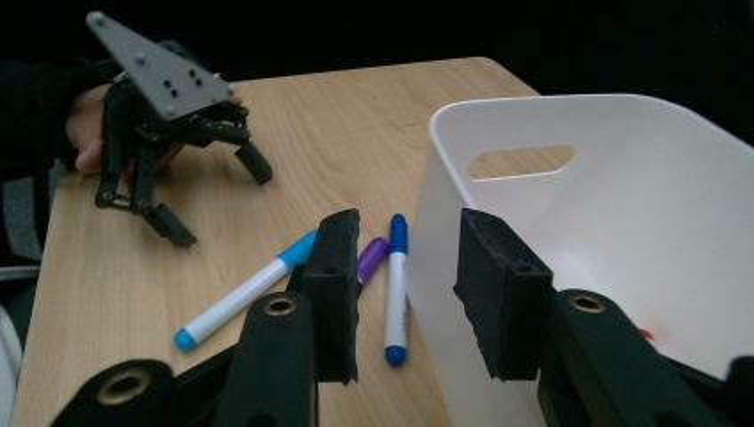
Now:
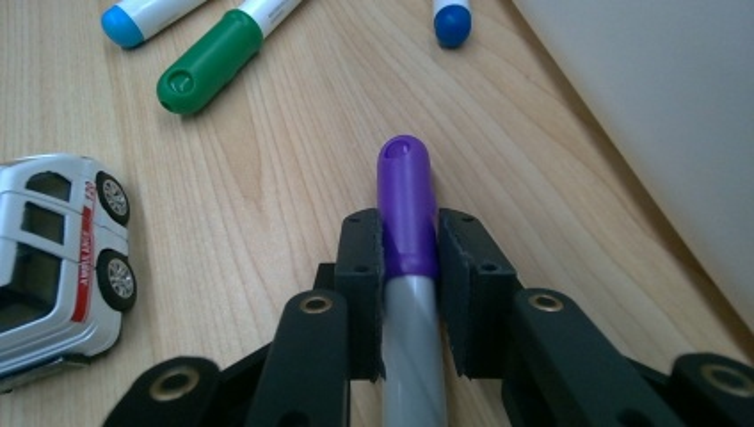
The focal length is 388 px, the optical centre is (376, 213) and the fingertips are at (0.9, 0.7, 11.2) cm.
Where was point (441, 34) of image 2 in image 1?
[389, 359]
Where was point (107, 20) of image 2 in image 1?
[177, 338]
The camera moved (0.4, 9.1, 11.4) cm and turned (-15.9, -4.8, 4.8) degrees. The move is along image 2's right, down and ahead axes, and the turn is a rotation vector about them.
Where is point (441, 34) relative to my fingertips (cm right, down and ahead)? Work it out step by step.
In image 1: (389, 359)
Lens distortion: small
Without the rotation = (389, 359) rotated by (15.9, 4.8, -4.8) degrees = (427, 243)
Parallax in y = 243 - 34 = 209 px
Pixels from centre = 243 - 213 = 30 px
Depth = (focal length * move down - pixels from centre * move ahead) / parallax = (388 * 9.1 - 30 * 11.4) / 209 = (3530.8 - 342) / 209 = 3188.8 / 209 = 15.3 cm
Right of the camera = (x - centre x) * depth / focal length = (441 - 376) * 15.3 / 388 = 2.6 cm
Down from the camera = (y - centre y) * depth / focal length = (34 - 213) * 15.3 / 388 = -7.1 cm
Offset = (right, down, depth) - fingertips = (2.6, -7.1, 15.3) - (0.9, 0.7, 11.2) = (1.7, -7.8, 4.1) cm
Between the fingers? no
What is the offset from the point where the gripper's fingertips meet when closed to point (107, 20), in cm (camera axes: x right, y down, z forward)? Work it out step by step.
In image 1: (177, 338)
Lens distortion: small
Without the rotation = (177, 338) rotated by (15.9, 4.8, -4.8) degrees = (231, 237)
Parallax in y = 237 - 20 = 217 px
Pixels from centre = 237 - 213 = 24 px
Depth = (focal length * move down - pixels from centre * move ahead) / parallax = (388 * 9.1 - 24 * 11.4) / 217 = (3530.8 - 273.6) / 217 = 3257.2 / 217 = 15.0 cm
Right of the camera: about -10.5 cm
Down from the camera: about -7.6 cm
Offset = (right, down, depth) - fingertips = (-10.5, -7.6, 15.0) - (0.9, 0.7, 11.2) = (-11.4, -8.3, 3.8) cm
Between the fingers? no
